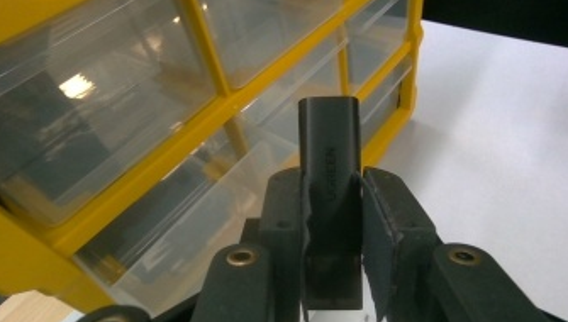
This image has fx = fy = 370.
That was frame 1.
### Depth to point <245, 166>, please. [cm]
21.9

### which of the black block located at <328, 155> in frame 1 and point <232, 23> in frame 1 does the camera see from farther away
point <232, 23> in frame 1

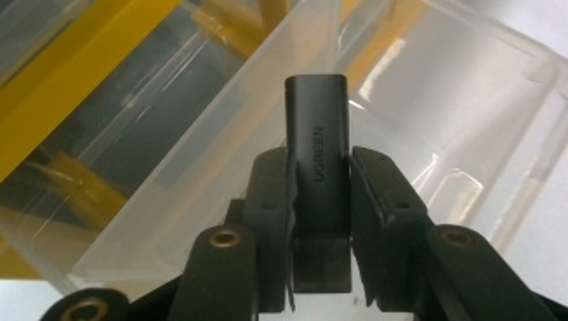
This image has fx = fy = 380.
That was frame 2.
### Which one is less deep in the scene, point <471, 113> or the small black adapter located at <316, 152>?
small black adapter located at <316, 152>

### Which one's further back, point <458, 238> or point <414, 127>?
point <414, 127>

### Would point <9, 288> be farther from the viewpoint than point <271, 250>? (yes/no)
yes

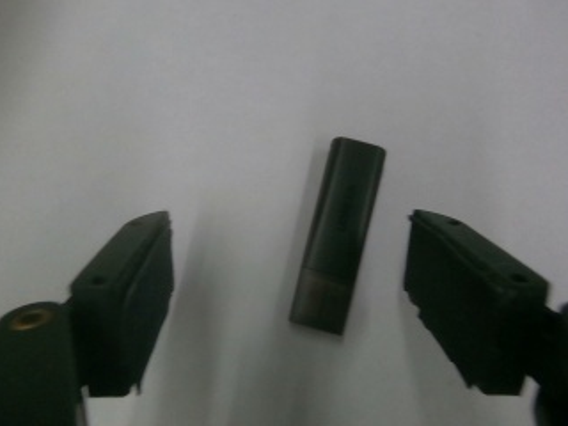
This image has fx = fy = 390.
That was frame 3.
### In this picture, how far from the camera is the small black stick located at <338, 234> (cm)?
12.1

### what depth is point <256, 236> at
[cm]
12.5

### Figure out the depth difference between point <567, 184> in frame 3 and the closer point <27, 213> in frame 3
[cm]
2.2

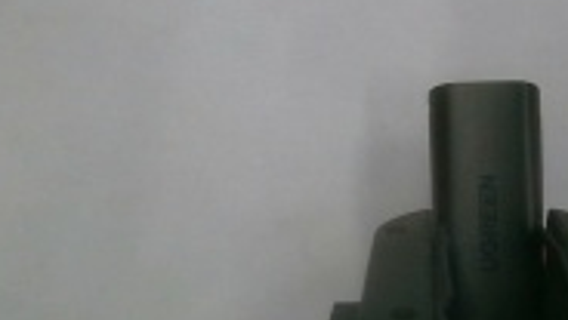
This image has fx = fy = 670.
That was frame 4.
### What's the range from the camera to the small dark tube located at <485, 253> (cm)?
8.8

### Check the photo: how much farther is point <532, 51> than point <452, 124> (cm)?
3.9

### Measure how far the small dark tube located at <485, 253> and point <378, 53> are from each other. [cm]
6.0

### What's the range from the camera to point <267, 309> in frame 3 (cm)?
11.9

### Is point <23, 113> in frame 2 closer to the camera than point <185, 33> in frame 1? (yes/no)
yes

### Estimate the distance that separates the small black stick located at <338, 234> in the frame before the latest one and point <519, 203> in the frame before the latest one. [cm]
6.6

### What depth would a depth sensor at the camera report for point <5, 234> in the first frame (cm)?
14.6

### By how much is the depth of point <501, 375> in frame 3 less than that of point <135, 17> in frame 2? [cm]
2.0

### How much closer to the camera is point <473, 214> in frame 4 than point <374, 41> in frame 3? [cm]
6.3

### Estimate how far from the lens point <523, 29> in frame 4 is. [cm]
13.7

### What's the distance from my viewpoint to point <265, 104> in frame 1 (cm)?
24.5

